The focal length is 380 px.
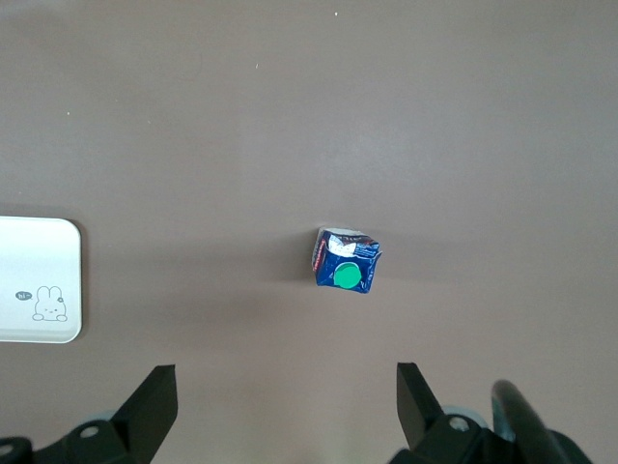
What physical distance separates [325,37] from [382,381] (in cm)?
60.6

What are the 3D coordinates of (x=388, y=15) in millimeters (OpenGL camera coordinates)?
(128, 359, -612)

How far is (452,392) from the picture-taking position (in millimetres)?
684

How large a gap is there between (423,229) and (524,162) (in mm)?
209

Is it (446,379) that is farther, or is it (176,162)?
(446,379)

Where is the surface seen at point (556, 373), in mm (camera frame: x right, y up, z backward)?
(453, -259, -684)

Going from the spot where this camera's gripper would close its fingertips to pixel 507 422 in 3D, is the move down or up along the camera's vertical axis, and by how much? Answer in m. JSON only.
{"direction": "down", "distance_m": 0.025}

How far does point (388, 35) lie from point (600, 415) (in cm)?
78.9

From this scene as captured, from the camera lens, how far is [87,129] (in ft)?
2.042

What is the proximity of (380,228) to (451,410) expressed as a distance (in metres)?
0.365

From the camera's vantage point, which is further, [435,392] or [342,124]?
[435,392]

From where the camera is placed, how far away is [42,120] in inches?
24.39

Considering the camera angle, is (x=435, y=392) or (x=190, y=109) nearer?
(x=190, y=109)

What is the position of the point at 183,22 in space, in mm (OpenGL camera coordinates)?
(-209, 346, -608)

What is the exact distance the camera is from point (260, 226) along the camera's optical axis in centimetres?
64.5

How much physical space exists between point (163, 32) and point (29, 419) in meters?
0.722

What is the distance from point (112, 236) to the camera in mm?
642

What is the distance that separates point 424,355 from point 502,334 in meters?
0.147

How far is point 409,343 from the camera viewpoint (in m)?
0.672

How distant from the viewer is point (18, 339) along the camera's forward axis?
65.3 centimetres

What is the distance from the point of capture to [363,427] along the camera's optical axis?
68.8 centimetres

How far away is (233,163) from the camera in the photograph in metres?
0.633

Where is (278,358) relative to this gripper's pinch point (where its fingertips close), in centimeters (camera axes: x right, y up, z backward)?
(-4.8, -16.4, -50.6)

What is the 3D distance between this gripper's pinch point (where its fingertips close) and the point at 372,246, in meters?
0.304

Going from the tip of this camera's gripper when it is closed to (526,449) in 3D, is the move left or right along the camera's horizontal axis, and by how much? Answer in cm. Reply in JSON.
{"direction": "right", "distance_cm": 6.4}
